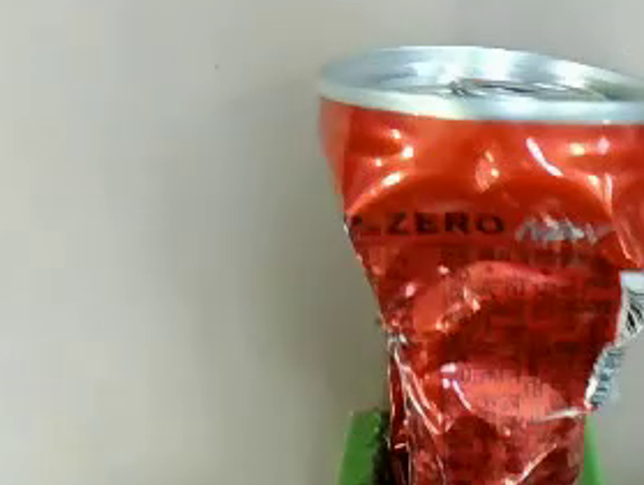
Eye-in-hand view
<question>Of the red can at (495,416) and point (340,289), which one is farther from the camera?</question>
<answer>It would be point (340,289).</answer>
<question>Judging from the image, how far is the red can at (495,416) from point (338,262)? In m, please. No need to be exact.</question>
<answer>approx 0.05 m</answer>
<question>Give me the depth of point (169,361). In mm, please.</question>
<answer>The depth is 159 mm.</answer>
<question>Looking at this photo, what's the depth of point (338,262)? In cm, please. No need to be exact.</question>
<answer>About 15 cm.</answer>
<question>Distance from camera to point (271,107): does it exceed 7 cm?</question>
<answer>Yes.</answer>
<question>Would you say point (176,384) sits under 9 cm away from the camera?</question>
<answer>No.</answer>
